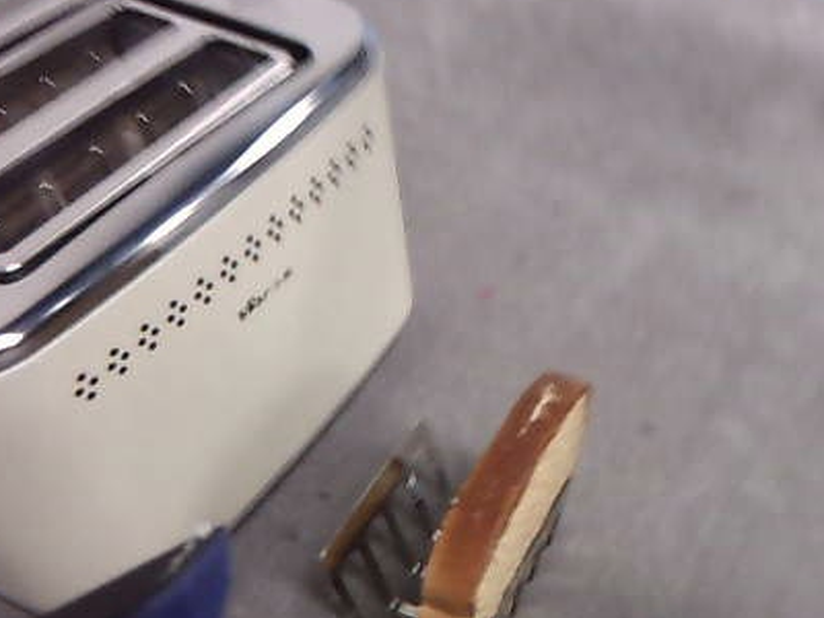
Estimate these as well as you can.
Operator: Suppose the toaster @ <124, 281> and the bread @ <491, 542> swapped spots. In the image, which side of the toaster @ <124, 281> would the bread @ <491, 542> then be on: right or left?
Robot: left
Operator: If the bread @ <491, 542> is towed to the right on screen, is it being pulled toward the toaster @ <124, 281>?
Robot: no
